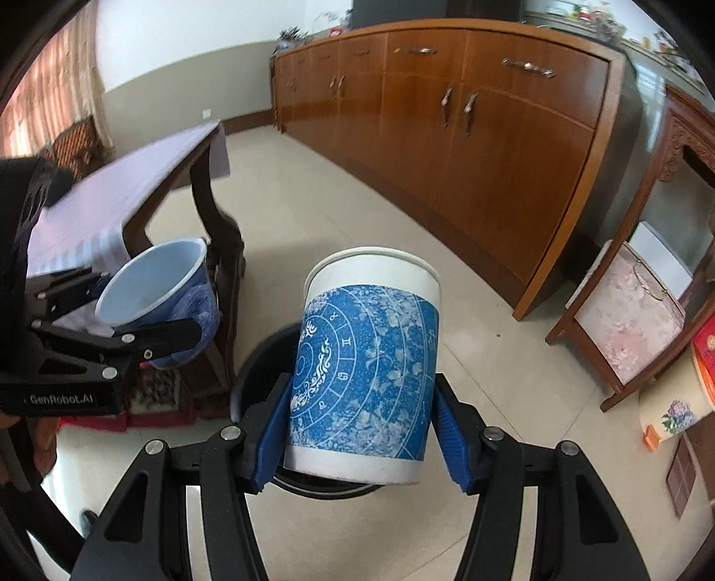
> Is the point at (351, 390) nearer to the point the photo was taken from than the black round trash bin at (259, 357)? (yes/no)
yes
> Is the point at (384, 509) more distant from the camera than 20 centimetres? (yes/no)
yes
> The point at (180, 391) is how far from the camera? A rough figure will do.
43 centimetres
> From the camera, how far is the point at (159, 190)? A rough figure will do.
24 centimetres
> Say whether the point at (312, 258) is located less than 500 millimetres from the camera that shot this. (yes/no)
no
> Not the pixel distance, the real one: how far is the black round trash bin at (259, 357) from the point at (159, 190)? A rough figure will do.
25 centimetres
